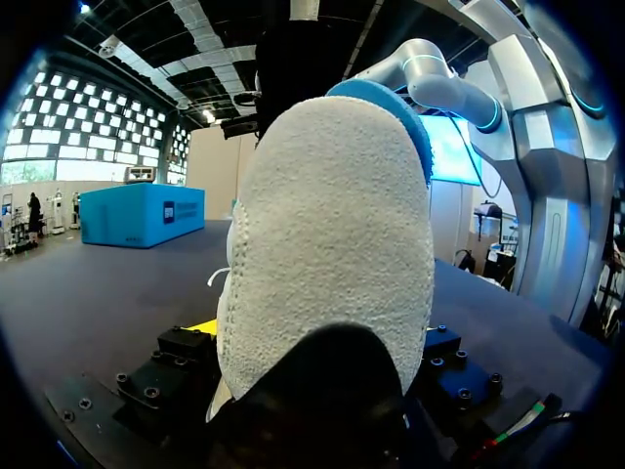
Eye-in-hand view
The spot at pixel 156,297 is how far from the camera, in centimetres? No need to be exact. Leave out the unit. 17
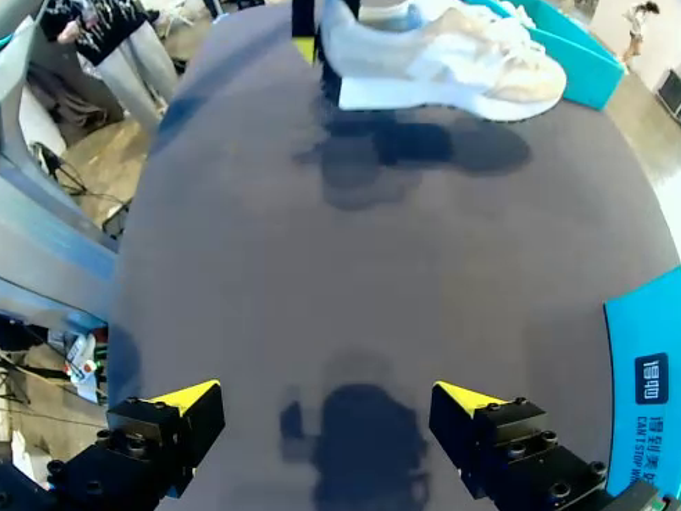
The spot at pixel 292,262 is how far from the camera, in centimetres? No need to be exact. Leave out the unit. 30
